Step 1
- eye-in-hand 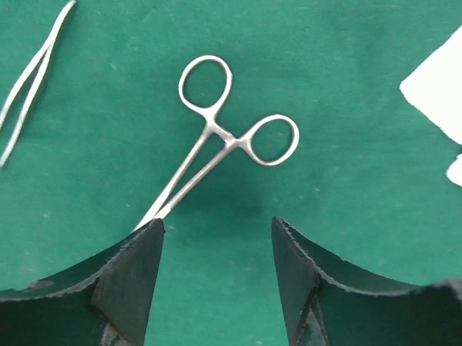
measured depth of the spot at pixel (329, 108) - 14.4 centimeters
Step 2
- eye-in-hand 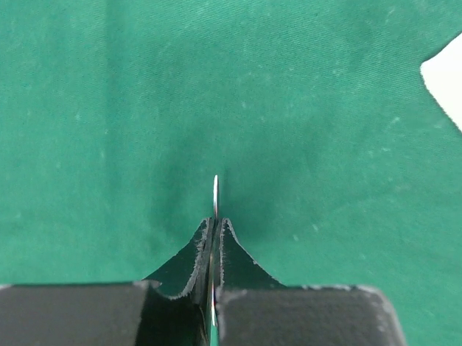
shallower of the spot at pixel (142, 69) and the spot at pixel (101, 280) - the spot at pixel (142, 69)
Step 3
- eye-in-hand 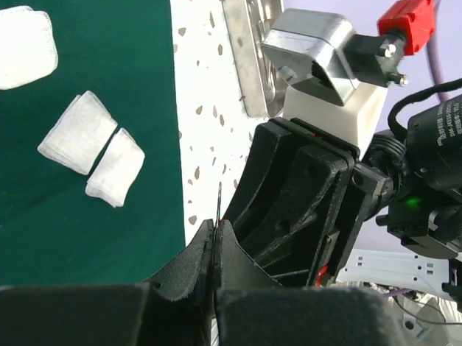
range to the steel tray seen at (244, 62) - 50.5 centimeters
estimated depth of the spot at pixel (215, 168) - 46.7 centimeters
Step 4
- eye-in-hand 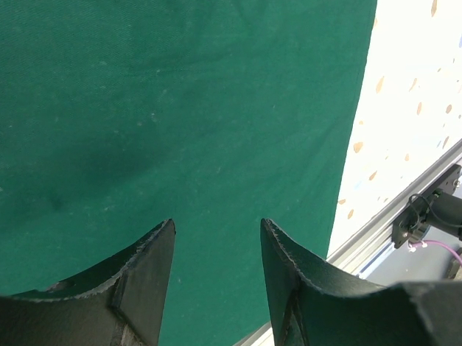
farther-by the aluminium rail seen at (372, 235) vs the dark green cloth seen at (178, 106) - 25.5 centimeters
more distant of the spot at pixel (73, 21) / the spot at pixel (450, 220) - the spot at pixel (450, 220)
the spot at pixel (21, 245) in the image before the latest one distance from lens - 23.2 centimeters
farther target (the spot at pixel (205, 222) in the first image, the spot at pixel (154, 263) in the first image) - the spot at pixel (205, 222) in the first image
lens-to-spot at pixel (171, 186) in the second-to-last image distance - 37.9 centimeters
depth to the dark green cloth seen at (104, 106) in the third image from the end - 14.4 centimeters
